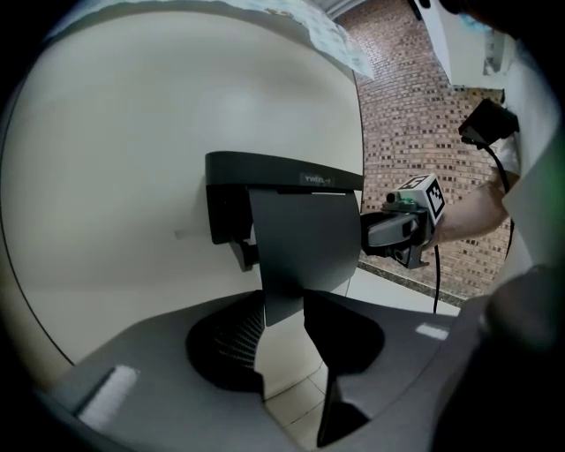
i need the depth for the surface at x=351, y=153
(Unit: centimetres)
Around 30.2 centimetres
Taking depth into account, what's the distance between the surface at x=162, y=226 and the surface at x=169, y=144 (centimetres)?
Around 10.3 centimetres
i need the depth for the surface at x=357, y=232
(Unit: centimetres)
Around 13.7 centimetres
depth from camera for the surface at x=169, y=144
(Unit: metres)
Around 0.118 metres
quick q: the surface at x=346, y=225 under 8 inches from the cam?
Yes
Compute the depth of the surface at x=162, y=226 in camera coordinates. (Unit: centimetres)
Around 13.4 centimetres
